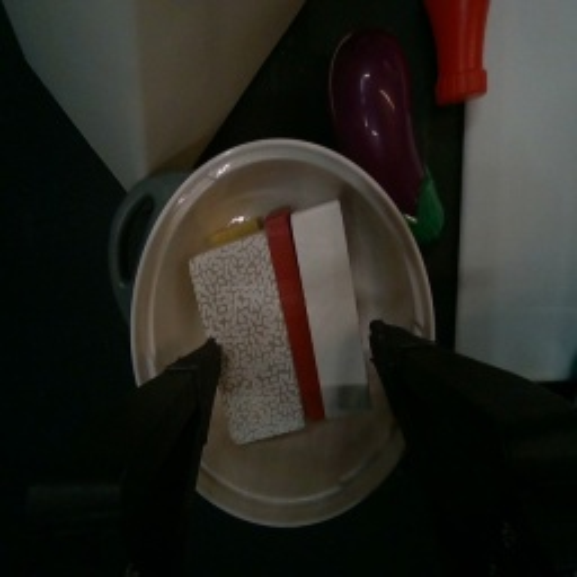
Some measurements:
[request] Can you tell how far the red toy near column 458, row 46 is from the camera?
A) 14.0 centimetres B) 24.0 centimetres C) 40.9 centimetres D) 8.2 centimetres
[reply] A
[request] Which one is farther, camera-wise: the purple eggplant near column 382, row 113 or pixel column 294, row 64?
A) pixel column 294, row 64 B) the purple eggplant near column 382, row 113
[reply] A
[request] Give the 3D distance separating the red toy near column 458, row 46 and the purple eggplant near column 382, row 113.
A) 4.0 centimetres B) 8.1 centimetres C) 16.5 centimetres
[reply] A
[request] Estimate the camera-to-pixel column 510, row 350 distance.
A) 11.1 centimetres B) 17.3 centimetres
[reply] B
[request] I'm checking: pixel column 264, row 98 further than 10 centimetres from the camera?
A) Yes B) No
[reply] A
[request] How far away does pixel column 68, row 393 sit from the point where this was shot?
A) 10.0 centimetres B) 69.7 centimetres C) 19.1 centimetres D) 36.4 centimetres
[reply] C
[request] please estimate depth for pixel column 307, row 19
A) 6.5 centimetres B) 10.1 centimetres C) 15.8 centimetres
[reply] C
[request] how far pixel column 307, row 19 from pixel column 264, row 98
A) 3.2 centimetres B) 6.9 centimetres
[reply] A
